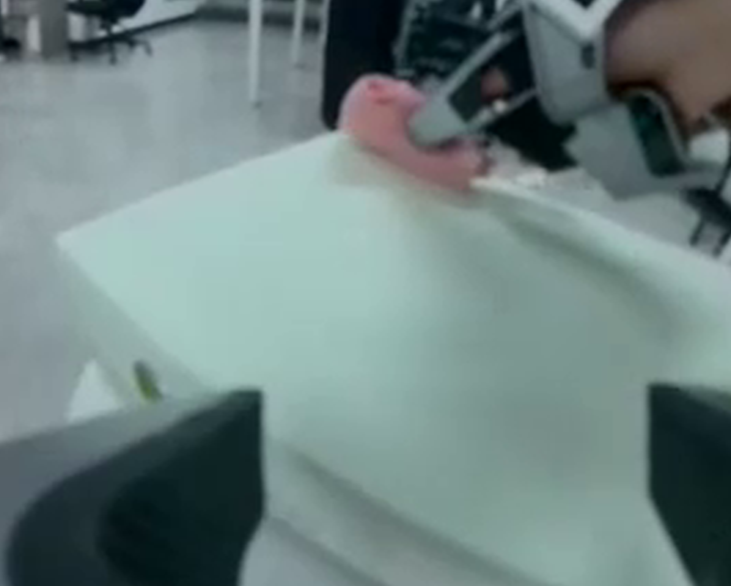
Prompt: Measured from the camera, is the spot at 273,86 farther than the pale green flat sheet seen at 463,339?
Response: yes

